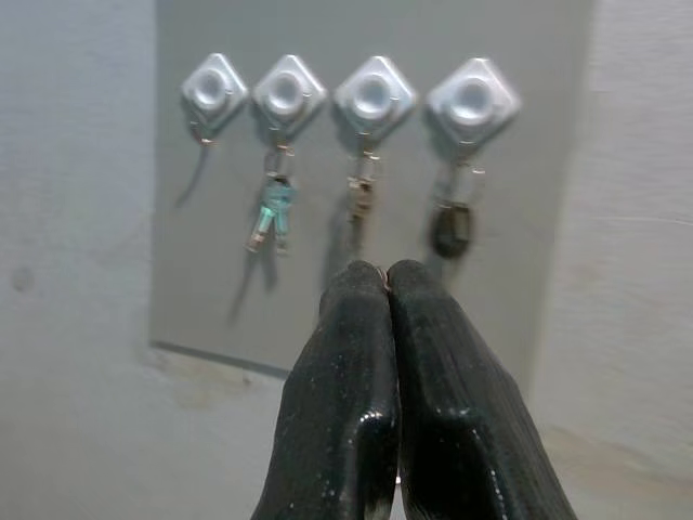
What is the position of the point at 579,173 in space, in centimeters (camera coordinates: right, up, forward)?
(14.1, 5.1, 26.1)

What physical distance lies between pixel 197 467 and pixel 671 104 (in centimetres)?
43.5

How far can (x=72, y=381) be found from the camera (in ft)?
1.357

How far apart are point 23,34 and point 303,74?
0.266m

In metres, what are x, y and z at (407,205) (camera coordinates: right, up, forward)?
(0.041, 0.035, 0.289)

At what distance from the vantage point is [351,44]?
0.935 ft

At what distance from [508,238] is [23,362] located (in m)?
0.458

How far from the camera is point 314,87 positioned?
0.291 metres

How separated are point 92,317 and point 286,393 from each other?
0.395 metres

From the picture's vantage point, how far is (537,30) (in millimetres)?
255

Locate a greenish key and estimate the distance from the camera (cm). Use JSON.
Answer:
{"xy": [270, 218], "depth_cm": 31.7}

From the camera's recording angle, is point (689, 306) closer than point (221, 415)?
Yes

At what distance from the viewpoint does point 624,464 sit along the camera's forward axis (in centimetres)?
28.1

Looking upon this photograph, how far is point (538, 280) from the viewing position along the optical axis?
275 millimetres

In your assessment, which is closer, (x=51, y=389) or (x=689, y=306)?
(x=689, y=306)

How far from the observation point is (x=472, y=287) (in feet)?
0.938

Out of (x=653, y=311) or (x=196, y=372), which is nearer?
(x=653, y=311)

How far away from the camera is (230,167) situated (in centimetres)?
32.4
